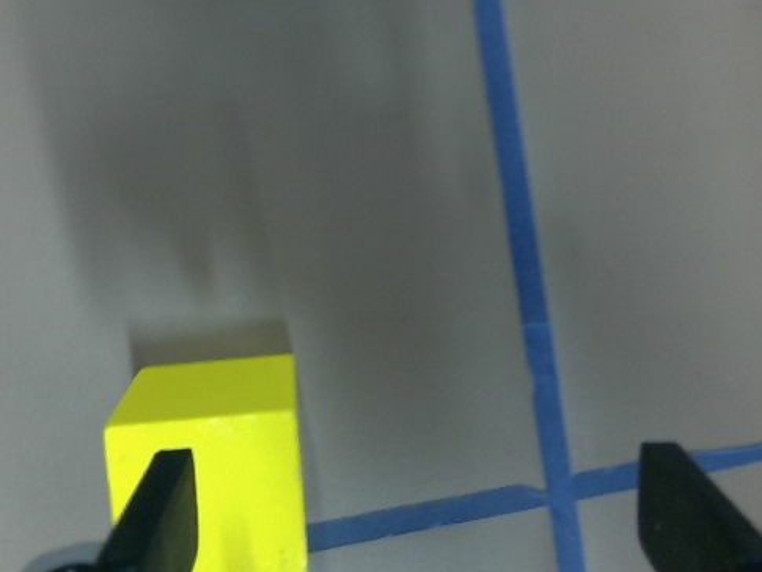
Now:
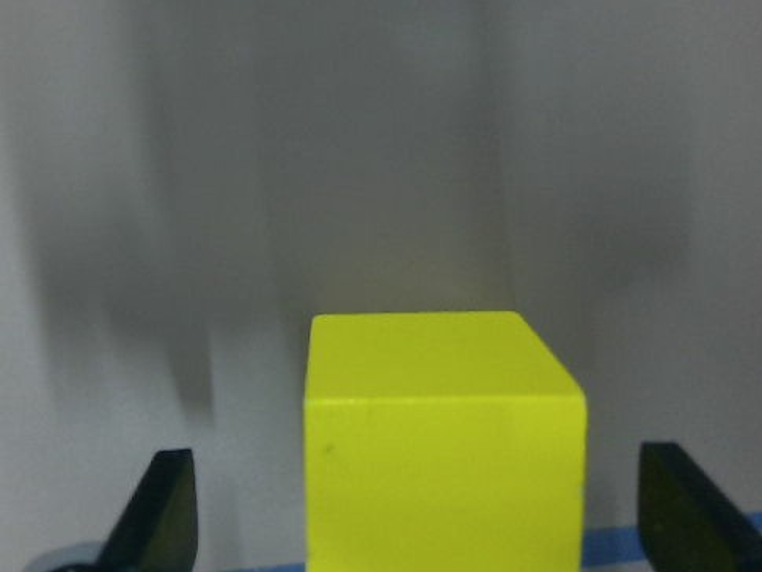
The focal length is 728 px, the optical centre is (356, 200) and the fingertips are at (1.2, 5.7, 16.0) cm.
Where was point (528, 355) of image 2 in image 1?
[274, 386]
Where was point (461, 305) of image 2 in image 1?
[252, 352]
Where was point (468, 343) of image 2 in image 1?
[240, 380]
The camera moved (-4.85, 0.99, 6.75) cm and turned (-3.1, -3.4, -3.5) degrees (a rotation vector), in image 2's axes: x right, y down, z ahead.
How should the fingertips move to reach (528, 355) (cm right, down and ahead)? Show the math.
Match in image 1: (274, 386)
Lens distortion: small
Without the rotation = (274, 386) rotated by (3.1, 3.4, 3.5) degrees = (308, 340)
Shift in x = 308 - 528 = -220 px
Pixels from centre = 308 - 356 = -48 px
Depth = (focal length * move right - pixels from centre * move ahead) / shift = (728 * (-4.85) - (-48) * 6.75) / (-220) = (-3530.8 - (-324)) / (-220) = -3206.8 / (-220) = 14.6 cm
Right of the camera = (x - centre x) * depth / focal length = (528 - 356) * 14.6 / 728 = 3.4 cm
Down from the camera = (y - centre y) * depth / focal length = (355 - 200) * 14.6 / 728 = 3.1 cm
From the fingertips = (right, down, depth) - fingertips = (3.4, 3.1, 14.6) - (1.2, 5.7, 16.0) = (2.2, -2.6, -1.4) cm
Is that point where the fingertips would close? no
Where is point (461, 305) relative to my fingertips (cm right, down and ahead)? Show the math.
Match in image 1: (252, 352)
Lens distortion: small
Without the rotation = (252, 352) rotated by (3.1, 3.4, 3.5) degrees = (289, 305)
Shift in x = 289 - 461 = -172 px
Pixels from centre = 289 - 356 = -67 px
Depth = (focal length * move right - pixels from centre * move ahead) / shift = (728 * (-4.85) - (-67) * 6.75) / (-172) = (-3530.8 - (-452.25)) / (-172) = -3078.55 / (-172) = 17.9 cm
Right of the camera = (x - centre x) * depth / focal length = (461 - 356) * 17.9 / 728 = 2.6 cm
Down from the camera = (y - centre y) * depth / focal length = (305 - 200) * 17.9 / 728 = 2.6 cm
From the fingertips = (right, down, depth) - fingertips = (2.6, 2.6, 17.9) - (1.2, 5.7, 16.0) = (1.4, -3.1, 1.9) cm
Is that point where the fingertips would close? no
